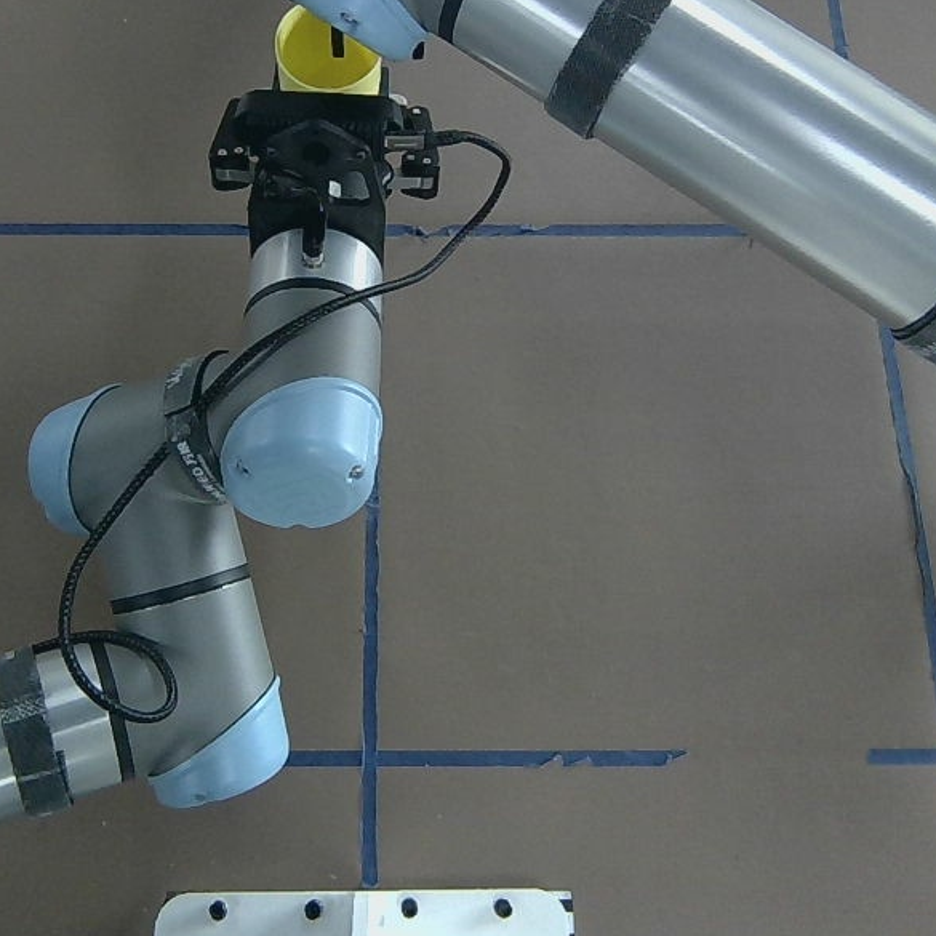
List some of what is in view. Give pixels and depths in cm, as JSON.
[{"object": "yellow plastic cup", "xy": [308, 63], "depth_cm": 73.9}]
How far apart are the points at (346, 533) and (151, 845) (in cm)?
24.3
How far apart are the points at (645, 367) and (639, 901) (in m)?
0.372
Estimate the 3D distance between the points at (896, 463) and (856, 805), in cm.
24.4
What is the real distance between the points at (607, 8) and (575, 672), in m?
0.506
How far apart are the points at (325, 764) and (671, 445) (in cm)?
33.8
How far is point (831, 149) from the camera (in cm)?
41.1
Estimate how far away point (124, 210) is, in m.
0.899
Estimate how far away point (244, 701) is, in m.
0.574
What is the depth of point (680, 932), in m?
0.721
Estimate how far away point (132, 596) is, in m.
0.576
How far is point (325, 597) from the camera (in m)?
0.793
